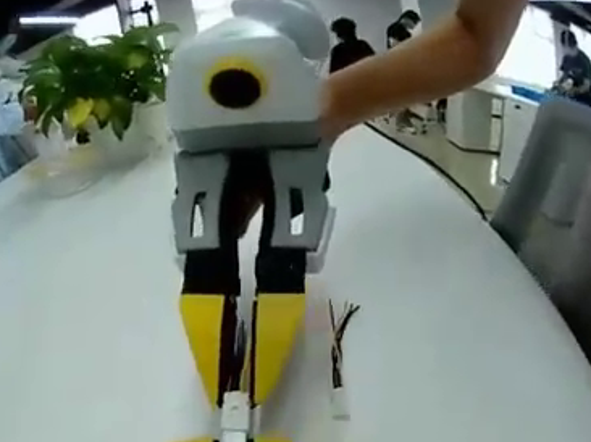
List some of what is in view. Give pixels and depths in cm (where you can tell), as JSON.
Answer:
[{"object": "white connector", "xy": [233, 423], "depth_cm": 10.8}, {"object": "spare wire lead", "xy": [336, 358]}, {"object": "potted plant", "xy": [99, 81], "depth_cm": 51.9}, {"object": "white table", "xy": [15, 365], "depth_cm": 17.9}, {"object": "bare forearm", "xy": [444, 41], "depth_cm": 28.0}]

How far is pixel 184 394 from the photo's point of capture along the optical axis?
0.172 metres

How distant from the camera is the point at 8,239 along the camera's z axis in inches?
15.41

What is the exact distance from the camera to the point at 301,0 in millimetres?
148

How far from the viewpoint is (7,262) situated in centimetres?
32.7

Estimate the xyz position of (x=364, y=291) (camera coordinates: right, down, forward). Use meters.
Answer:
(0.053, 0.052, 0.254)

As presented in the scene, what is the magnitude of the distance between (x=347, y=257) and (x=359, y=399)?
0.143 m

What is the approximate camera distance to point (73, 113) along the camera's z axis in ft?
1.616

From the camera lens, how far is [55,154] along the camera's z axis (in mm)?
601

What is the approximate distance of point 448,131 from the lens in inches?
142.19

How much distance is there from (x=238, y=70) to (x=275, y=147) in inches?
2.06

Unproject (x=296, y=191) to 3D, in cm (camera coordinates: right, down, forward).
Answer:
(0.1, -1.5, 16.9)

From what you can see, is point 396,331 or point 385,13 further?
point 385,13

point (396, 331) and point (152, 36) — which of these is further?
point (152, 36)

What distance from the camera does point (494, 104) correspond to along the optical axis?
3.176 metres

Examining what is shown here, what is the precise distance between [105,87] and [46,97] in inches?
5.80

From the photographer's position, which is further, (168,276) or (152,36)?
(152,36)

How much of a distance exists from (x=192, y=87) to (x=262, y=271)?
8.7cm
